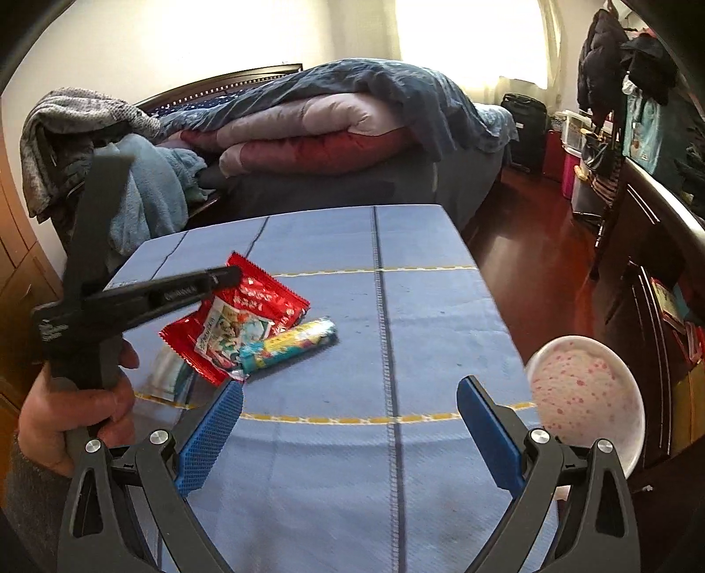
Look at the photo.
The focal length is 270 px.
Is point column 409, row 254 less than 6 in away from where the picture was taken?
No.
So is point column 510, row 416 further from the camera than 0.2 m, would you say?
No.
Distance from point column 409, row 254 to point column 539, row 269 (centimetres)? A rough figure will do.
109 cm.
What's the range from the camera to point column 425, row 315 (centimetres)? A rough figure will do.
23 cm.
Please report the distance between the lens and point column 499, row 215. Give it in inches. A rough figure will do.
53 in.
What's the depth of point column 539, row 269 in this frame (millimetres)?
1010 mm.
